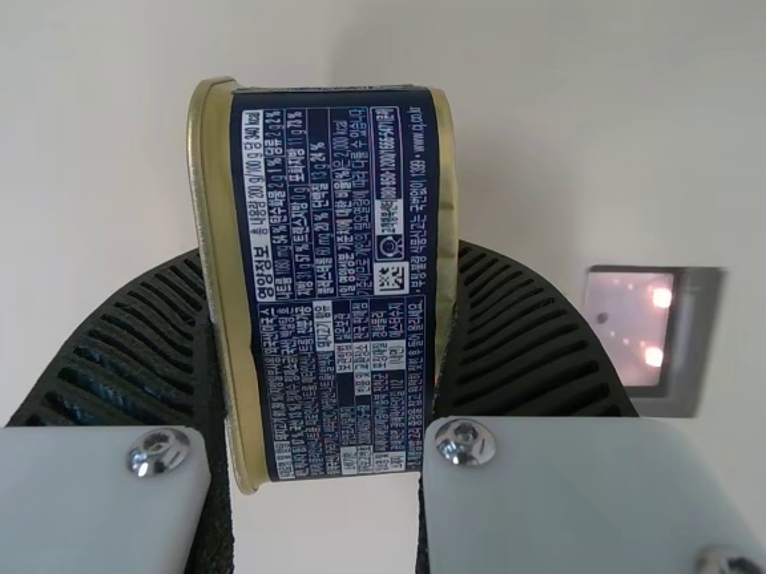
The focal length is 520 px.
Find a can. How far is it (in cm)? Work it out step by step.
Position in the image: (338, 282)
Opposite edges: (317, 90), (340, 476)
Span in the image = √((340 − 317)² + (476 − 90)²) = 387 px
True span ≈ 7.7 cm
Distance from the camera = focal length × true span / span in the image = 520 × 7.7 / 387 = 10.3 cm
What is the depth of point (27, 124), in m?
0.18
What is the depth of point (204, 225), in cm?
9.2
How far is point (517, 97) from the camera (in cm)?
17.8
